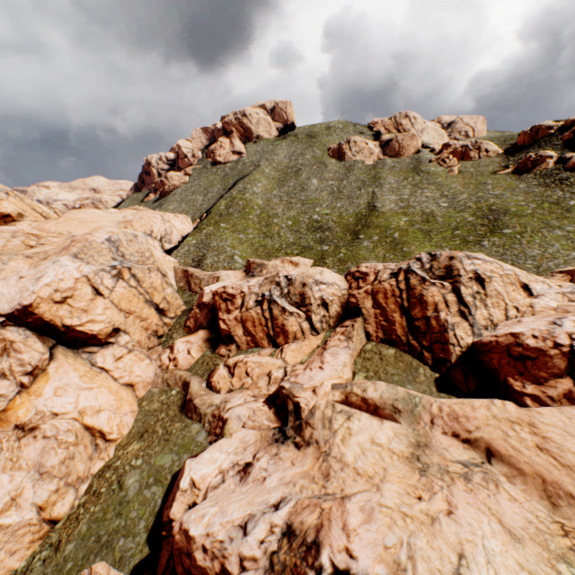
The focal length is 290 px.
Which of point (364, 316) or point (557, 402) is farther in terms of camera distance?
point (364, 316)

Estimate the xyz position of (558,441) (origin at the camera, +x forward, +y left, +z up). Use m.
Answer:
(17.05, -16.06, -9.14)

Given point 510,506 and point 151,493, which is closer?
point 510,506

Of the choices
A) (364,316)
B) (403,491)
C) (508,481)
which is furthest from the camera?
(364,316)

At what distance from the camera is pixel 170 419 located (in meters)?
28.8

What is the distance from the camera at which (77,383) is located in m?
29.2

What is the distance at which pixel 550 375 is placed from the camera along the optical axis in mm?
20391

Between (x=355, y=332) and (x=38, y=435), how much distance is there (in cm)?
3064

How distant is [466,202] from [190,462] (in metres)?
58.3

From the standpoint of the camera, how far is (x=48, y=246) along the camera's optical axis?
39.6m

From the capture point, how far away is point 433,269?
30.8 metres

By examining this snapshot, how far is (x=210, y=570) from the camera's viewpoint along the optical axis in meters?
14.2

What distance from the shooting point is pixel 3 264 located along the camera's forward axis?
34625 millimetres

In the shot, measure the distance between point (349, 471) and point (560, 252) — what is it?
37197 mm

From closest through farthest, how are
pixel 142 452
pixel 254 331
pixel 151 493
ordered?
1. pixel 151 493
2. pixel 142 452
3. pixel 254 331

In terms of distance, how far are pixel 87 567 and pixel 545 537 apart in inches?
1074

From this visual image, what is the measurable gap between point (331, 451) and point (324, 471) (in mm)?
1428

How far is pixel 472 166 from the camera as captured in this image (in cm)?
6400

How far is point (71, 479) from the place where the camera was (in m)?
24.1

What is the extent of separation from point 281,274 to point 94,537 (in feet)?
93.6

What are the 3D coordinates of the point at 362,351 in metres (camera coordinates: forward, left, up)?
(30.02, -7.83, -6.71)

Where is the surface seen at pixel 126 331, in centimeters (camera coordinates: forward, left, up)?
(3531, 1981, -535)

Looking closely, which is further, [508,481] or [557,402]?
[557,402]
